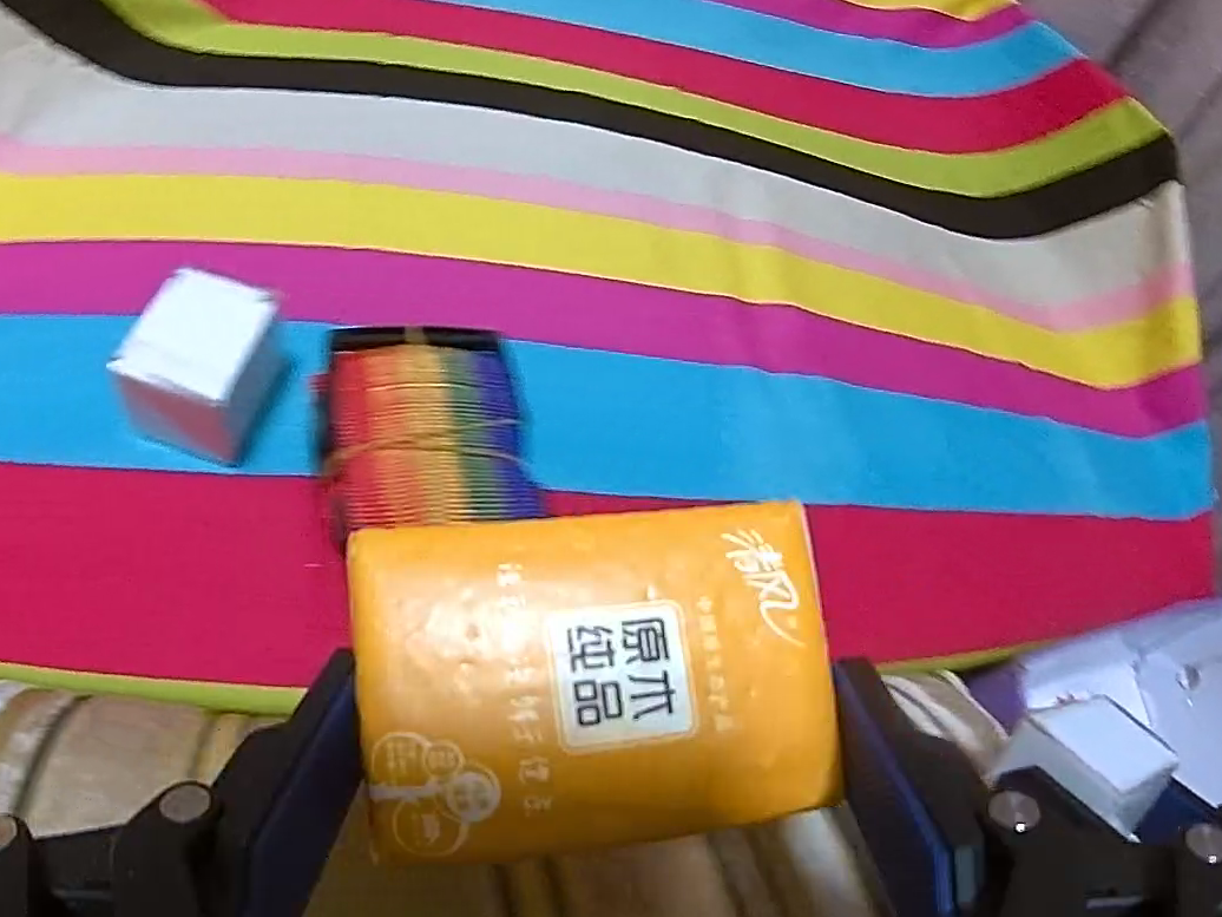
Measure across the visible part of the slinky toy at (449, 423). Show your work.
True span ≈ 5.5 cm
Opposite edges: (322, 439), (521, 414)
Span in the image = √((521 - 322)² + (439 - 414)²) = 201 px
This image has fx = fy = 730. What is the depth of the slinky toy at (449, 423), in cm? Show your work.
Distance = focal length · true span / span in the image = 730 · 5.5 / 201 = 20.0 cm
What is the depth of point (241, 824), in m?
0.070
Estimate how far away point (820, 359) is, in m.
0.312
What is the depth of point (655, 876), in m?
0.129
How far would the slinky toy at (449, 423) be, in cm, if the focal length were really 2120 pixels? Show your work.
Distance = focal length · true span / span in the image = 2120 · 5.5 / 201 = 58.0 cm
